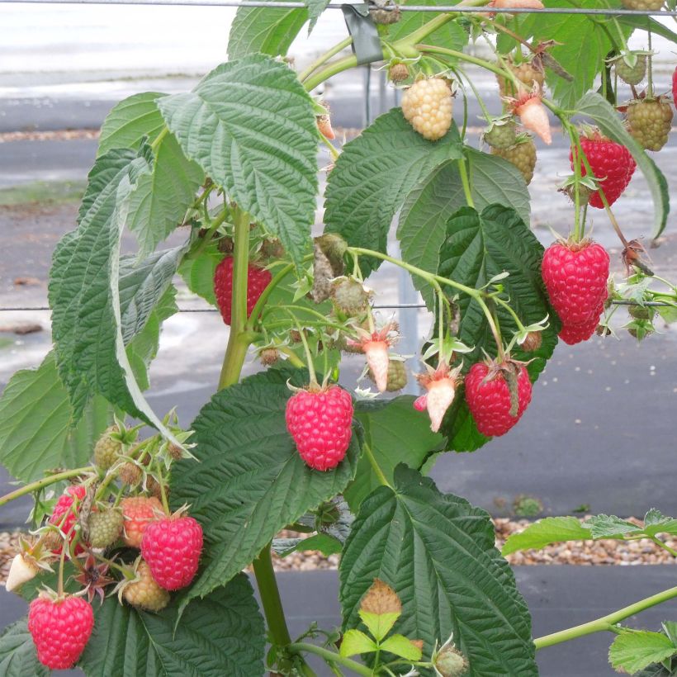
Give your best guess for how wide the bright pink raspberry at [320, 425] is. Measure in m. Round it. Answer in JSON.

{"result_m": 0.02}

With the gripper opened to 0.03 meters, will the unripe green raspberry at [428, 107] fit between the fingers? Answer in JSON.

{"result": true}

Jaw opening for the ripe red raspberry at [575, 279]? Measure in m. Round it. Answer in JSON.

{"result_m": 0.02}

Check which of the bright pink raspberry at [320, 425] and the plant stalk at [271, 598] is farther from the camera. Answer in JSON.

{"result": "plant stalk"}

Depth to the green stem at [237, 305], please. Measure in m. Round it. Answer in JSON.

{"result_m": 0.59}

